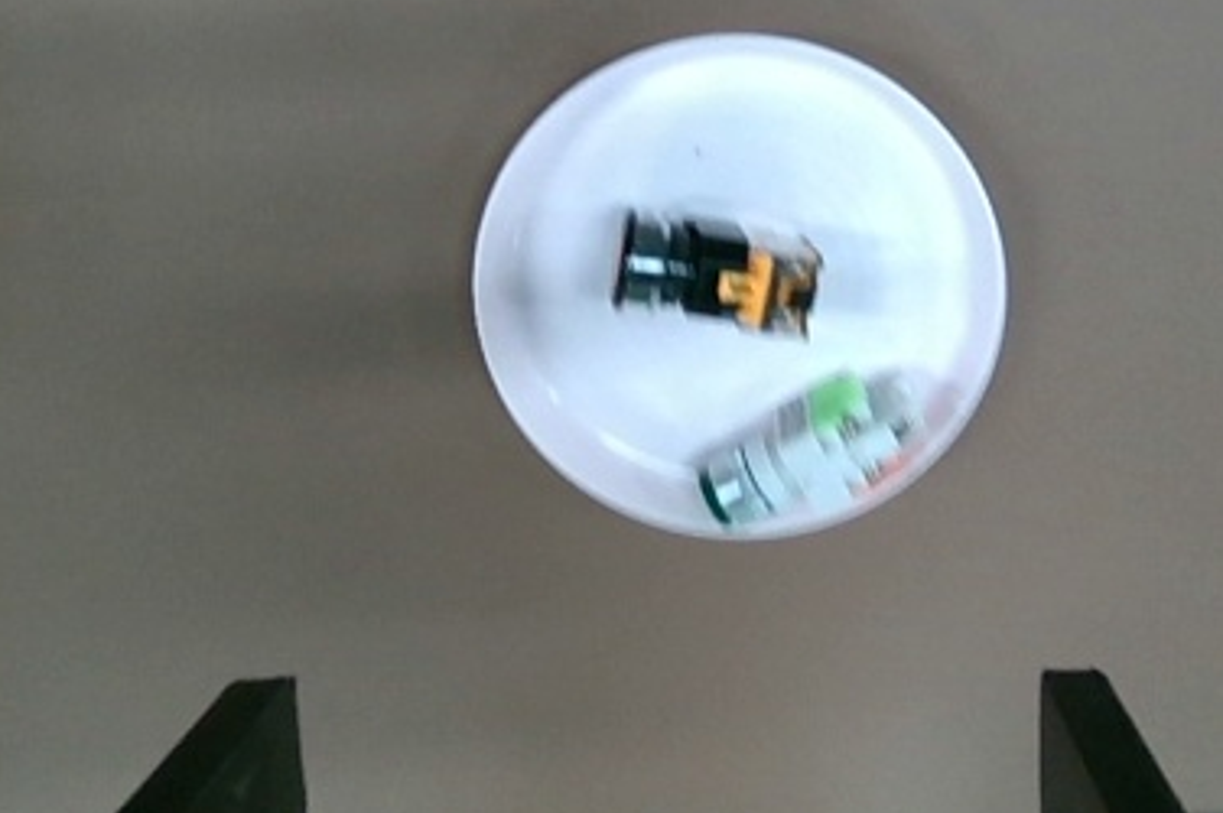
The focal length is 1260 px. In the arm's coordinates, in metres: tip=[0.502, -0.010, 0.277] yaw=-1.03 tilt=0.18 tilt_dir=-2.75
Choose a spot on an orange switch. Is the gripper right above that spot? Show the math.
Orange switch: pixel (710, 274)
Going straight down, the gripper lands at: (734, 170)
Error right in the image ≈ -0.007 m
Error up in the image ≈ -0.026 m
Image right, in the arm's axes = (cos(yaw), sin(yaw)) = (cos(-1.03), sin(-1.03)) = (0.515, -0.857)
Image up, in the arm's axes = (-sin(yaw), cos(yaw)) = (0.857, 0.515)
Move = error right × image right + error up × image up = -0.007 × (0.515, -0.857) + (-0.026) × (0.857, 0.515) = (-0.026, -0.007) m
Target = tip + move = (0.502, -0.010) + (-0.026, -0.007) = (0.476, -0.017) m
Length of the move = √((-0.026)² + (-0.007)²) = 0.027 m
Lined up (within 0.02 m)? 0.027 ≥ 0.02, so no
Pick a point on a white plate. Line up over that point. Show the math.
White plate: pixel (567, 346)
Going straight down, the gripper lands at: (734, 170)
Error right in the image ≈ -0.062 m
Error up in the image ≈ -0.064 m
Image right, in the arm's axes = (cos(yaw), sin(yaw)) = (cos(-1.03), sin(-1.03)) = (0.515, -0.857)
Image up, in the arm's axes = (-sin(yaw), cos(yaw)) = (0.857, 0.515)
Move = error right × image right + error up × image up = -0.062 × (0.515, -0.857) + (-0.064) × (0.857, 0.515) = (-0.087, 0.020) m
Target = tip + move = (0.502, -0.010) + (-0.087, 0.020) = (0.415, 0.010) m
Length of the move = √((-0.087)² + 0.020²) = 0.089 m
Lined up to begin with (within 0.02 m)? 0.089 ≥ 0.02, so no
